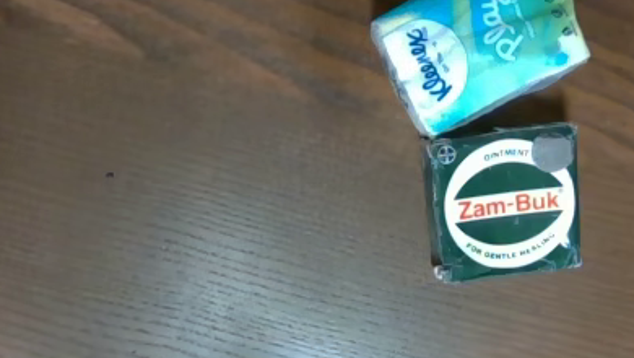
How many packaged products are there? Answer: Two
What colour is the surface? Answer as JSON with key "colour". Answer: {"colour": "brown"}
Figure out the depth difference between the point at (x=80, y=122) and the closer point at (x=560, y=54)
Measure in inches. Reply in plain English. Answer: Estimated 1.8 in.
Depth order question: does the point at (x=4, y=168) come after the tissue pack at (x=483, y=34) going away from the camera? Answer: yes
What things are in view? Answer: Kleenex tissue pack, green Zam-Buk box
